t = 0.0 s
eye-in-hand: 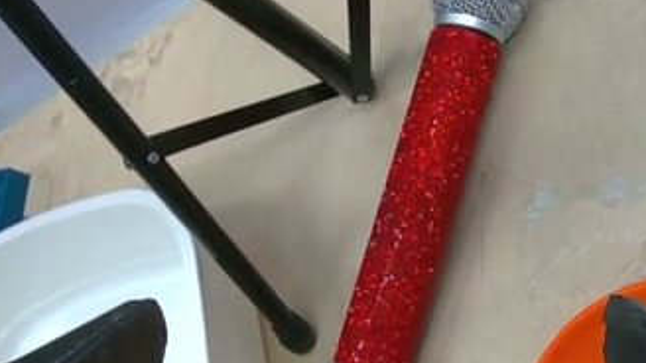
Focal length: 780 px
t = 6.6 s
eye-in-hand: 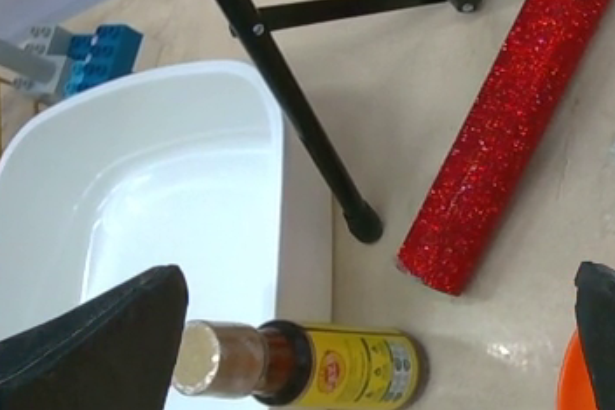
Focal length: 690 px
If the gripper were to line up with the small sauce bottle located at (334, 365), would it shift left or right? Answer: Left.
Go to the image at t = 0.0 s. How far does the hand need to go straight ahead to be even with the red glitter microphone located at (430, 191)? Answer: 175mm.
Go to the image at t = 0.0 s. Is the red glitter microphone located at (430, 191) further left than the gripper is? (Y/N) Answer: N.
